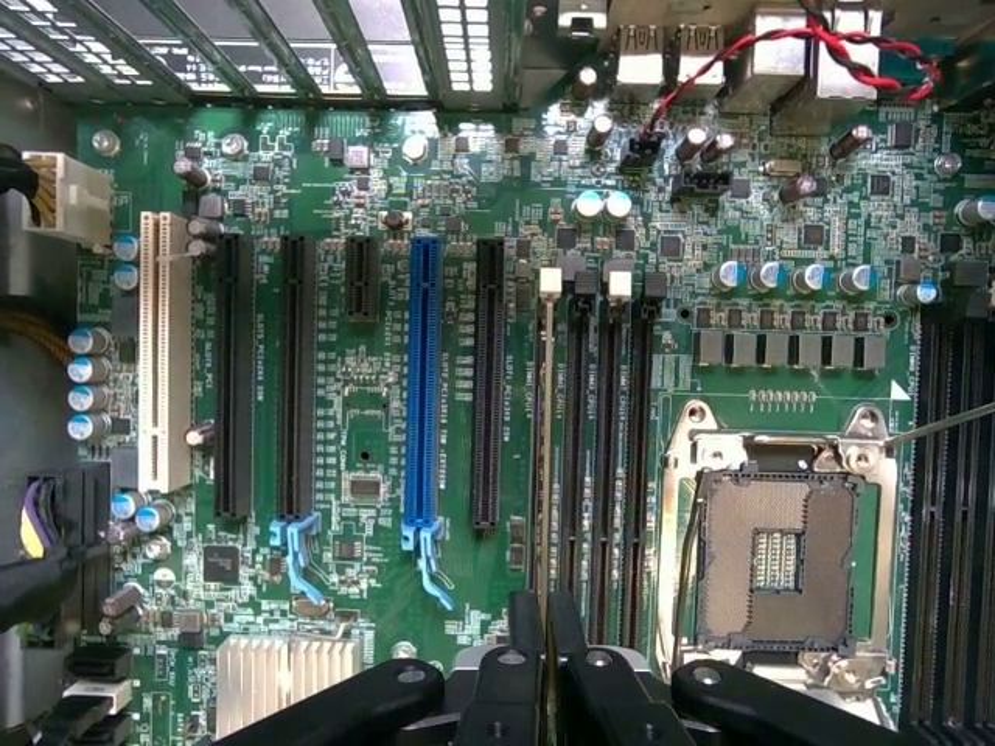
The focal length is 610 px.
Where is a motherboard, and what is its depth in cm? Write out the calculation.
Position in the image: (375, 451)
Endpoints: (70, 427), (914, 418)
Size in the image = √((914 - 70)² + (427 - 418)²) = 844 px
Actual size ≈ 27.3 cm
Depth = focal length × actual size / size in the image = 610 × 27.3 / 844 = 19.7 cm
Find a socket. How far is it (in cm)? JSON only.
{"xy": [778, 561], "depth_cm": 20.0}
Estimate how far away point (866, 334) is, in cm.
19.6
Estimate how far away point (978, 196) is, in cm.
19.7
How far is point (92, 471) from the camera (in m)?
0.195
